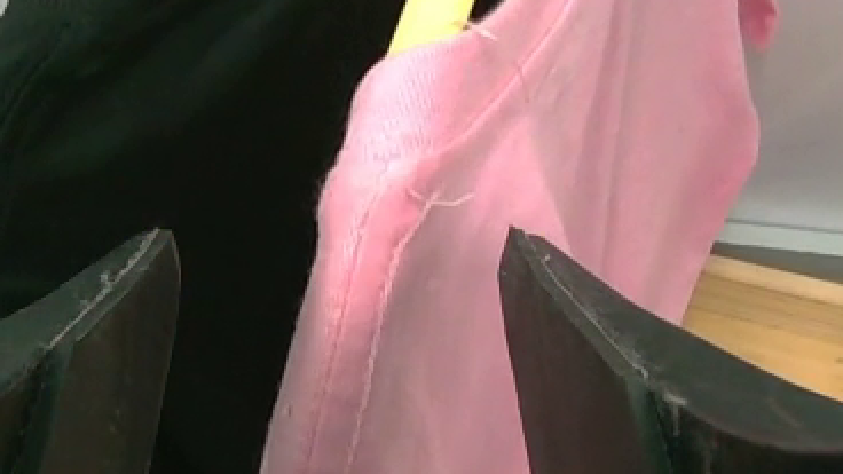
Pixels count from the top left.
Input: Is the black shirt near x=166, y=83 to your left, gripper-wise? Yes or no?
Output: Yes.
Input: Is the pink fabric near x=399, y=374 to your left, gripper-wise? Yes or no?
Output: No.
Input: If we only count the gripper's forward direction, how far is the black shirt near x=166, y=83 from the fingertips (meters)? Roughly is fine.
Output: Roughly 0.05 meters.
